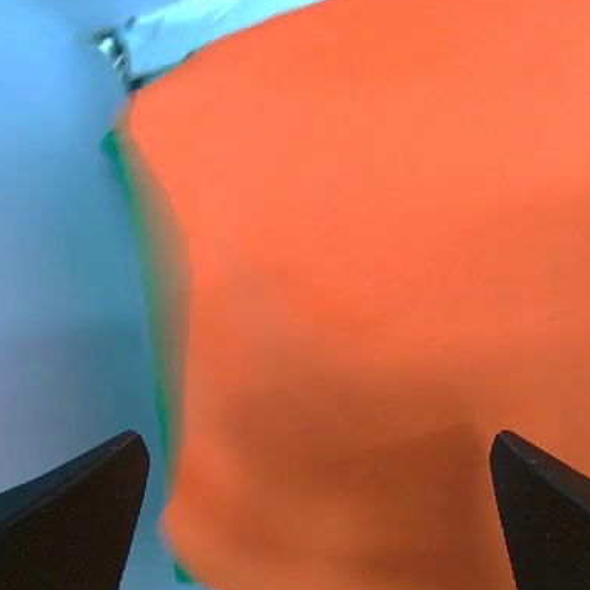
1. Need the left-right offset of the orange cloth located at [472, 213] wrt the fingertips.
Right: 4.5 centimeters
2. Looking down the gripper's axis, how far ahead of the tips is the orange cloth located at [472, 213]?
Around 6.8 centimeters
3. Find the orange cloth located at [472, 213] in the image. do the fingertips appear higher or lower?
Lower
